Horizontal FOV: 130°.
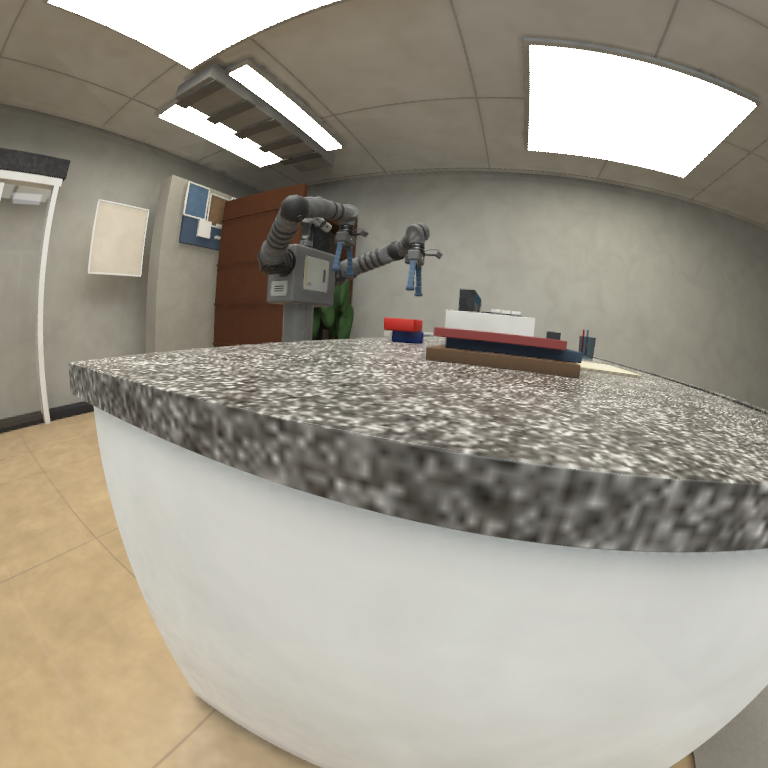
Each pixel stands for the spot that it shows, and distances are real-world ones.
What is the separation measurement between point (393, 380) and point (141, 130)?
4.573 metres

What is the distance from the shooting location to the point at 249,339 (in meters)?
3.690

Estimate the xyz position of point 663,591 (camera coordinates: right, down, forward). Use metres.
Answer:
(0.213, 0.158, 0.160)

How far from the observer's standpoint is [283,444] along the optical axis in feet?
0.704

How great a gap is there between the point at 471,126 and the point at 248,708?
4.361 m

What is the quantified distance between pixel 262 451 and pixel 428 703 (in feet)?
1.087

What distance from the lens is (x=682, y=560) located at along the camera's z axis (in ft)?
0.504

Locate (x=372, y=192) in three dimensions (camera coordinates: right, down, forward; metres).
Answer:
(-0.171, -2.851, 4.489)

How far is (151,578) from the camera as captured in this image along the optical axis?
0.416m

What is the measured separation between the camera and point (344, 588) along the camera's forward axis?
0.256 m

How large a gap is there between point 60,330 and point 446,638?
4.180m

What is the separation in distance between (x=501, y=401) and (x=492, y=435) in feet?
0.379

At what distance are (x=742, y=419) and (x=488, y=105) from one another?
3.494 metres

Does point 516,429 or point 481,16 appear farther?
point 481,16

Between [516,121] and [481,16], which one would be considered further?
[516,121]

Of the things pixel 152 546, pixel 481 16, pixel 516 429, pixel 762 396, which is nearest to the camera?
pixel 516 429

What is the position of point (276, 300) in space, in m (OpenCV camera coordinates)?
(-0.493, -0.383, 1.469)

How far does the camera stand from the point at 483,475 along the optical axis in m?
0.171

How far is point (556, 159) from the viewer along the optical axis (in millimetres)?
3129

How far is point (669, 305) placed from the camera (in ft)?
10.754

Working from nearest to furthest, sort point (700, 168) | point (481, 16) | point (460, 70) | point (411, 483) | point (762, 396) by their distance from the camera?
point (411, 483) → point (481, 16) → point (460, 70) → point (700, 168) → point (762, 396)

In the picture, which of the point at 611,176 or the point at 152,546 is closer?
the point at 152,546

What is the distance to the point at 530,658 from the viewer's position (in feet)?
0.671
